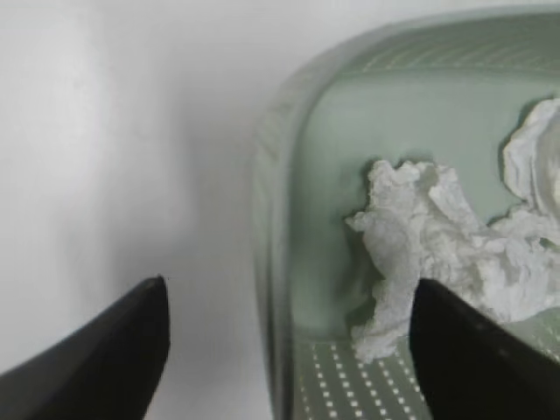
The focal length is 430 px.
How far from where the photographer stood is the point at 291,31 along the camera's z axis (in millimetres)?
158

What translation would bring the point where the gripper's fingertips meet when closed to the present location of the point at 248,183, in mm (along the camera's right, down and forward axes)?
(-15, -37, 46)

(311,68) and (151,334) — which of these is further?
(311,68)

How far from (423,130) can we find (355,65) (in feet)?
0.136

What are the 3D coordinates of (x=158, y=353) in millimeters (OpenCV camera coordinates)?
(-31, 41, 112)

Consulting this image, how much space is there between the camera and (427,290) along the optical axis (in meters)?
0.109

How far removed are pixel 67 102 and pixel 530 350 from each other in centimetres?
14.2

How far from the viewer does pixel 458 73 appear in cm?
18.1

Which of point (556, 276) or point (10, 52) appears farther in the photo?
point (556, 276)

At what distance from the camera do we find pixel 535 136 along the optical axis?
0.636 feet

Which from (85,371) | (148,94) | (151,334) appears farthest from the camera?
(148,94)

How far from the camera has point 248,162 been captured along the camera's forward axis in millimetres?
164

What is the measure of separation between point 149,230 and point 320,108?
0.263ft

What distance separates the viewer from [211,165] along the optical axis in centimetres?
15.9

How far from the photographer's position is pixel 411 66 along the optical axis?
175 mm

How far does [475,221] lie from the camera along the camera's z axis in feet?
0.626

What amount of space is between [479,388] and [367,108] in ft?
0.383

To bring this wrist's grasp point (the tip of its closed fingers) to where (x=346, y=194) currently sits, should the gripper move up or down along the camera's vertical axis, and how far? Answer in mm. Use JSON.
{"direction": "up", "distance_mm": 32}

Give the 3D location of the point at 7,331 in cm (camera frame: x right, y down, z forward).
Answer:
(-9.8, 4.9, 15.5)

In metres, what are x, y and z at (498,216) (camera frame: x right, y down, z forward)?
(0.100, 0.010, 0.199)

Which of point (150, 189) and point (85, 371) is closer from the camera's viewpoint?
point (85, 371)

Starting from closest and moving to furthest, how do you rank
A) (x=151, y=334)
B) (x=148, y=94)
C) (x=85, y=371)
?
(x=85, y=371)
(x=151, y=334)
(x=148, y=94)

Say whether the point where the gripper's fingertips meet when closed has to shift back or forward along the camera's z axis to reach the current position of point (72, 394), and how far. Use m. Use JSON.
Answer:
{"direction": "back", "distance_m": 0.051}

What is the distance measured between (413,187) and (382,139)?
24 mm

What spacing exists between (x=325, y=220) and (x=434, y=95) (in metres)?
0.069

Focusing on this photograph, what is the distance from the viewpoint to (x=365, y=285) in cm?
18.9

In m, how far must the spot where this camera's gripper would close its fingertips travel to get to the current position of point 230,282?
0.060
